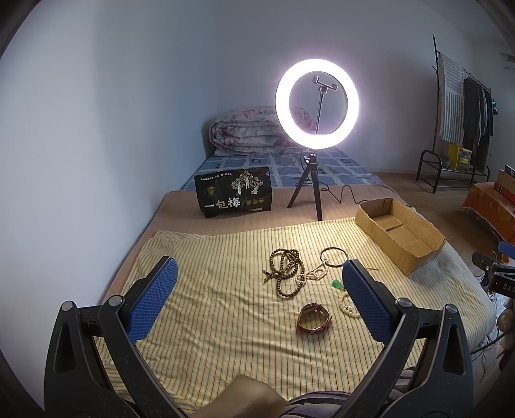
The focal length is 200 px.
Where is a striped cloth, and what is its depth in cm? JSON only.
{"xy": [224, 324], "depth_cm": 31.0}
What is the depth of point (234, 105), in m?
1.624
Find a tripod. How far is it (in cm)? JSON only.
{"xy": [312, 167], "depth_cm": 57.9}
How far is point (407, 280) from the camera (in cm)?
33.9
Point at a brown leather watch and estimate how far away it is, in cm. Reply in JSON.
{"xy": [313, 306], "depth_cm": 31.4}
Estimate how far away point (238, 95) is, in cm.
157.6
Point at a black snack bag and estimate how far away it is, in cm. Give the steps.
Location: (245, 189)
Edge pixels: (197, 196), (271, 187)
Size in pixels = √((271 − 197)² + (196 − 187)²) = 75 px
Actual size ≈ 23.6 cm
Distance = focal length × actual size / size in pixels = 200 × 23.6 / 75 = 62.9 cm
